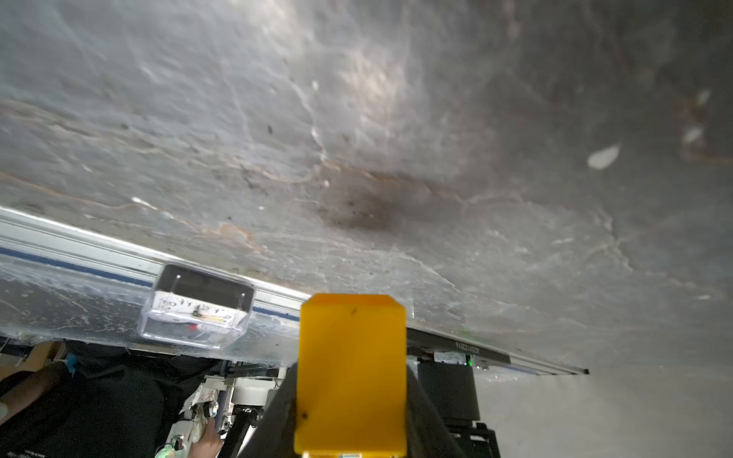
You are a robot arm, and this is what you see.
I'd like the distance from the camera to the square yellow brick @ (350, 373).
7.5 centimeters

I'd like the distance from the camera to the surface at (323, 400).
7.4 centimeters

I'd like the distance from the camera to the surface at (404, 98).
6.0 centimeters

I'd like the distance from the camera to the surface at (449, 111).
6.2 centimeters

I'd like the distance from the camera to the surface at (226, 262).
14.8 centimeters

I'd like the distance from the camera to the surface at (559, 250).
11.2 centimeters

